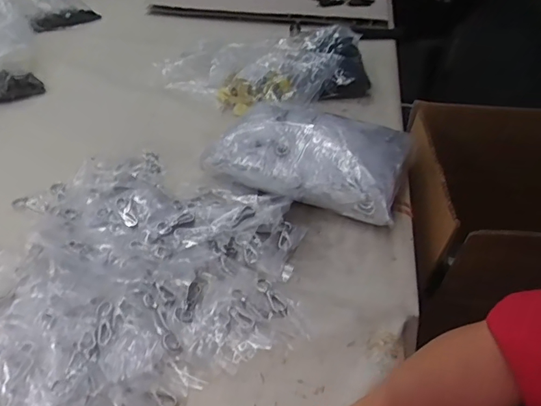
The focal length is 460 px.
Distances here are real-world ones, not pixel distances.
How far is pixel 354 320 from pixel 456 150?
0.41 meters

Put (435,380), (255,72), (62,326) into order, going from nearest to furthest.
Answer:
(435,380), (62,326), (255,72)

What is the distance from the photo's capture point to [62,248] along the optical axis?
474mm

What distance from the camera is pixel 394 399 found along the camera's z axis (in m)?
0.31

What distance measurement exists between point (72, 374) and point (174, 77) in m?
0.58

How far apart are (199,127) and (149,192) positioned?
0.640 feet

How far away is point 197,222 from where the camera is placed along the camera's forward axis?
20.87 inches

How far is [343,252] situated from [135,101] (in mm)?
462

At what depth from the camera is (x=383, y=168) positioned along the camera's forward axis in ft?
1.81

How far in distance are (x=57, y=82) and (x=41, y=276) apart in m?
0.49

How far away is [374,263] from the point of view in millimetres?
519

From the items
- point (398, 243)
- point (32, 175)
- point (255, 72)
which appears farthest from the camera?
point (255, 72)

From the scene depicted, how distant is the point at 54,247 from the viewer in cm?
47.4

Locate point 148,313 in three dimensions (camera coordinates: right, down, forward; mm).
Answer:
(-111, 101, 416)

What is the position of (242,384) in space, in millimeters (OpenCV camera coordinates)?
(-25, 157, 397)

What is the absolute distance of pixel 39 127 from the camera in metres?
0.73

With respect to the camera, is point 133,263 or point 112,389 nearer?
point 112,389

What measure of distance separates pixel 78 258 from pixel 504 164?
65.9 cm

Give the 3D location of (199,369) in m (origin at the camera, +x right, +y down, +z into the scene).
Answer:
(-0.062, 0.145, 0.400)

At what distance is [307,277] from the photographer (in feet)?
1.63

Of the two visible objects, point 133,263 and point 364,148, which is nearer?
point 133,263

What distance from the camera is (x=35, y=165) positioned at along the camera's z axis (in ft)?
2.15

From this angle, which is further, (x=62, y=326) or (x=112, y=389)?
(x=62, y=326)
